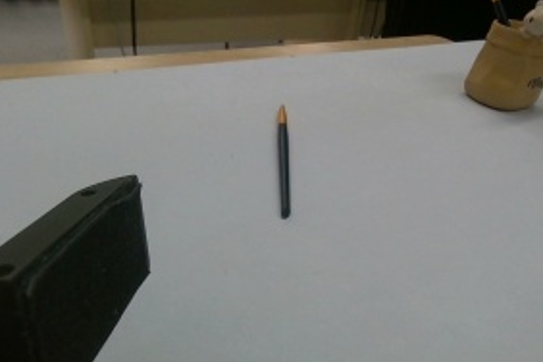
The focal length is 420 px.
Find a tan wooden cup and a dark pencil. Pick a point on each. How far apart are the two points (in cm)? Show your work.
Tan wooden cup: at (507, 76), depth ≈ 41.8 cm
Dark pencil: at (282, 116), depth ≈ 33.9 cm
Gap across the image ≈ 22.8 cm
Depth gap = 41.8 − 33.9 = 7.9 cm
Straight-line distance = √(gap across the image² + depth gap²) = √(22.8² + 7.9²) = 24.1 cm
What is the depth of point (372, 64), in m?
0.515
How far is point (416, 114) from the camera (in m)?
0.401
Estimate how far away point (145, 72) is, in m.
0.399
